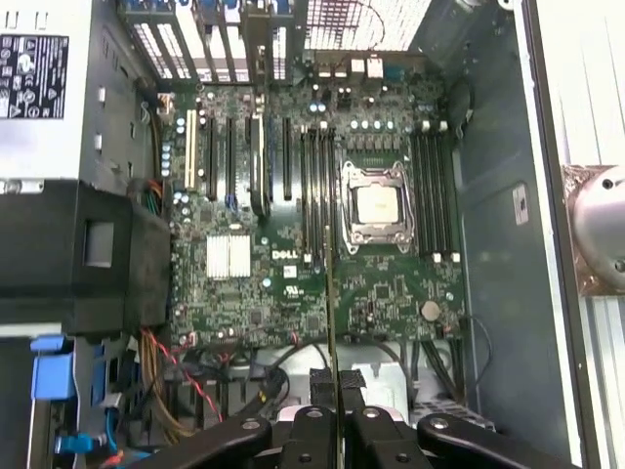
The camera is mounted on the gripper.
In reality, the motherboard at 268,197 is 31 cm wide.
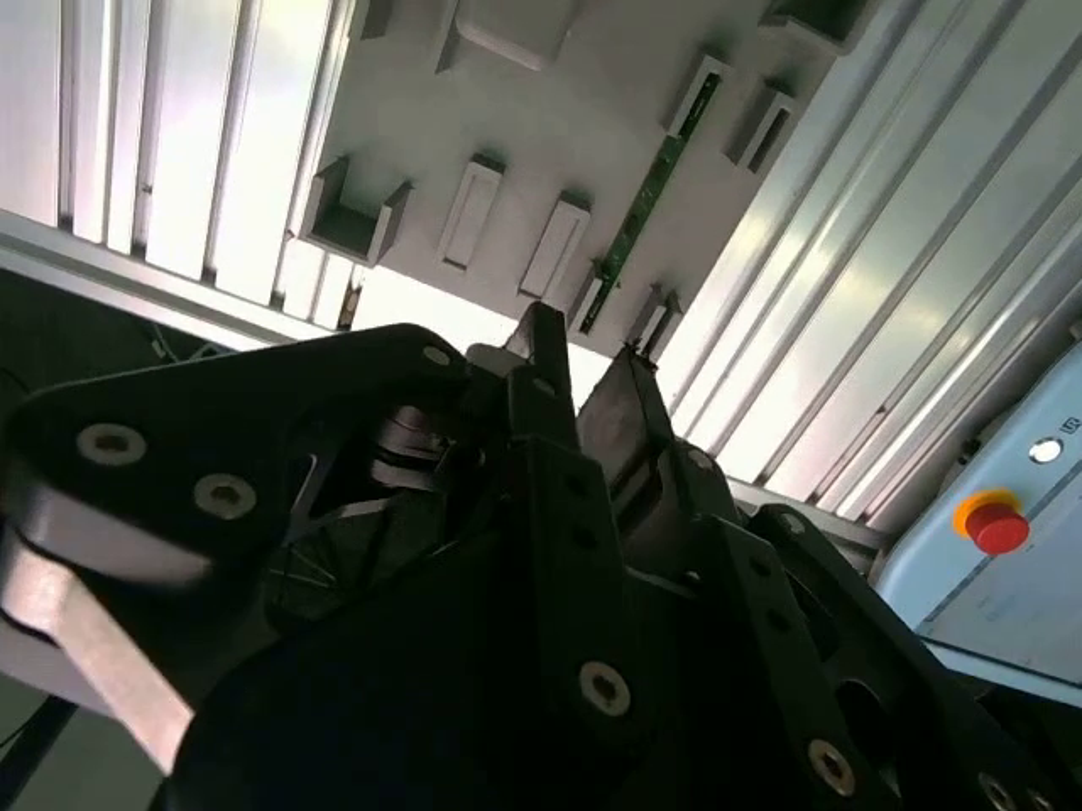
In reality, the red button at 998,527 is 3 cm wide.
